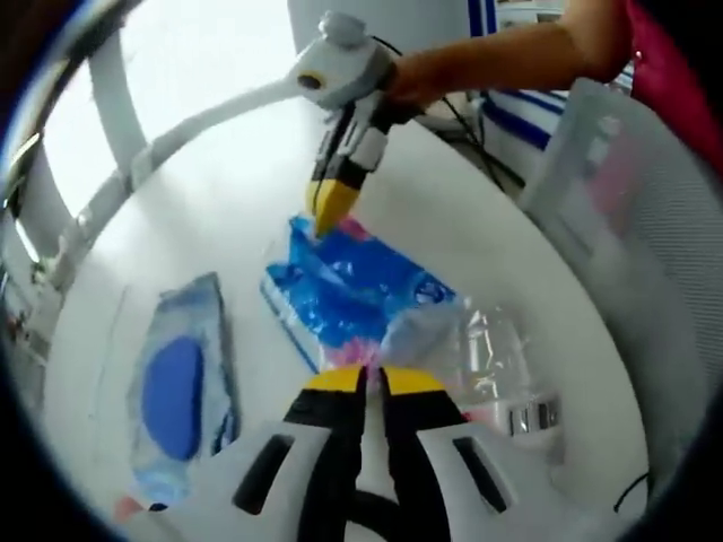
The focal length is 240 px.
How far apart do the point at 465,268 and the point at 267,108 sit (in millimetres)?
1528

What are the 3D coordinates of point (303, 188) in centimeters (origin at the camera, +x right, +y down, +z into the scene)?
(-9.4, -10.7, 31.2)

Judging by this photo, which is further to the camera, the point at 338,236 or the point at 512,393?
the point at 338,236

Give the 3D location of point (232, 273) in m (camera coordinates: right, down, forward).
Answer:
(-0.142, 0.009, 0.216)

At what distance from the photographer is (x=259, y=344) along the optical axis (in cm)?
16.2

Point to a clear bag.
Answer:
(488, 352)

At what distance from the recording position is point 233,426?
0.115 m

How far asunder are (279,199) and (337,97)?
16.6 centimetres

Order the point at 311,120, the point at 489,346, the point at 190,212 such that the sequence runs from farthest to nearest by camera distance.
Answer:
1. the point at 311,120
2. the point at 190,212
3. the point at 489,346

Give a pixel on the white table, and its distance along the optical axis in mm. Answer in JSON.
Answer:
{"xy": [215, 215], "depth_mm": 305}

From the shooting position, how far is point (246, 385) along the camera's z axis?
0.457ft

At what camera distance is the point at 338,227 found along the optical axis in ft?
0.665

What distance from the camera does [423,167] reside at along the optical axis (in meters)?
0.314

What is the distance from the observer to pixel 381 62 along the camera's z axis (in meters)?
0.152

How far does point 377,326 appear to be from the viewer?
5.68 inches

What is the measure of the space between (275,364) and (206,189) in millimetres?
426

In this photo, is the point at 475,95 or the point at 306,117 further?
the point at 475,95

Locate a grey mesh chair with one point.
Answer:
(633, 215)

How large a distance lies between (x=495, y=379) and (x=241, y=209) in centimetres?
35.1

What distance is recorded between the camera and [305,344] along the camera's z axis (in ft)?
0.506
